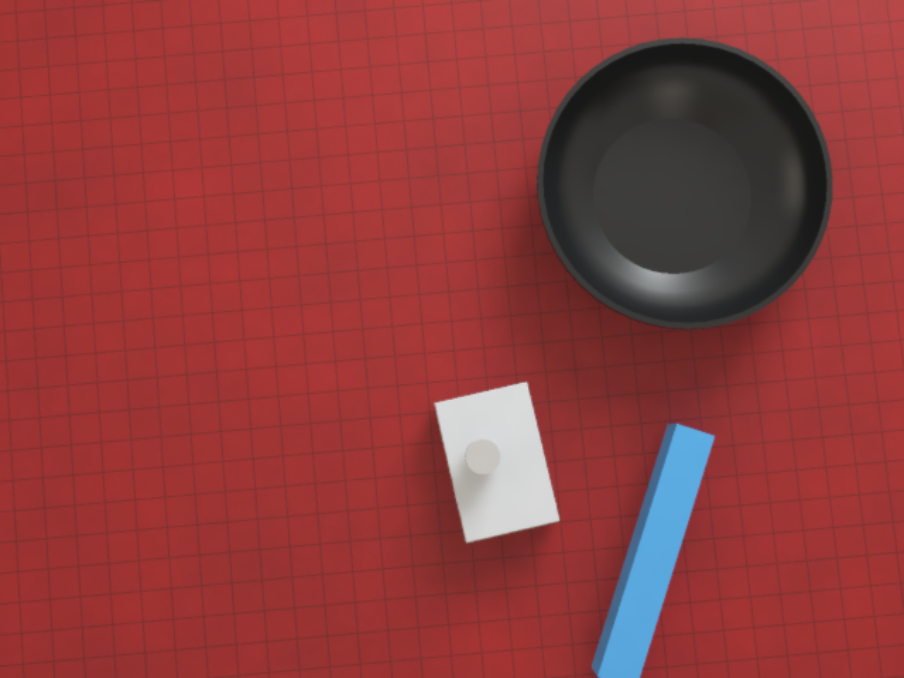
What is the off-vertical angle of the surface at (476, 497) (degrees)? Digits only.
90
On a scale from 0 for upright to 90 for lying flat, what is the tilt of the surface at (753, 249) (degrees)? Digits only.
62
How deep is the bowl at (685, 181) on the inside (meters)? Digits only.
0.033
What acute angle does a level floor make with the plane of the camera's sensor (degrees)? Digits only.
5
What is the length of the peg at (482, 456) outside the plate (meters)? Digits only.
0.019
